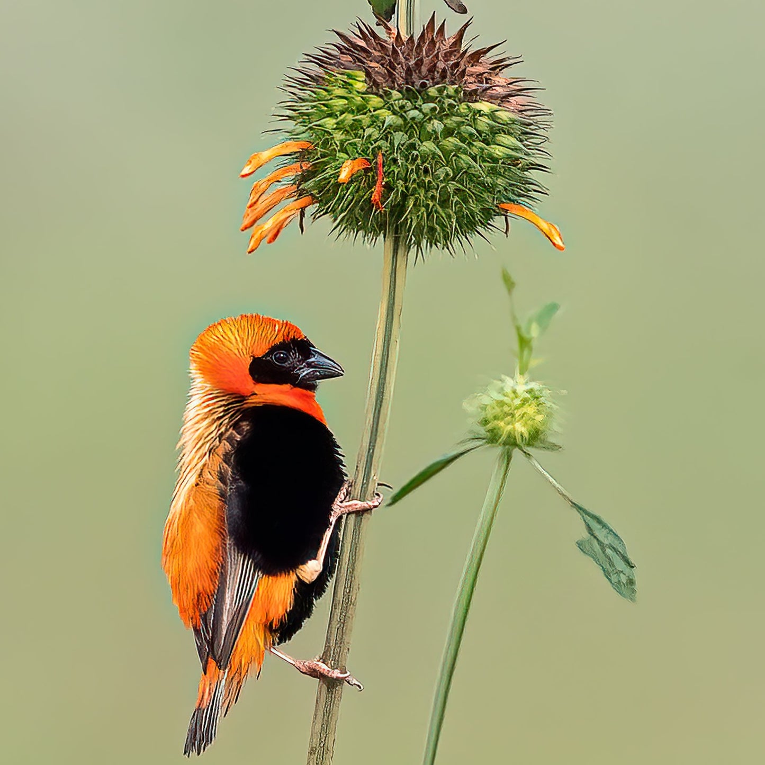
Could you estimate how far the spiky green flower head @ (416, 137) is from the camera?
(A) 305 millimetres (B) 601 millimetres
(A)
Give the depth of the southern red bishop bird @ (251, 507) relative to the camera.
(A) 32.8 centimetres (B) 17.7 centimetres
(A)
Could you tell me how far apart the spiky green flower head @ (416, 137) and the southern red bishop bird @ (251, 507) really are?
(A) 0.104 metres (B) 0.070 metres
(A)
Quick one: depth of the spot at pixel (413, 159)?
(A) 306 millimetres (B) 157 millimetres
(A)
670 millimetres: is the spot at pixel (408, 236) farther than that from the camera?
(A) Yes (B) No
(B)
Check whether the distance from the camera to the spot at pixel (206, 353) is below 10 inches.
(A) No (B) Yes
(A)
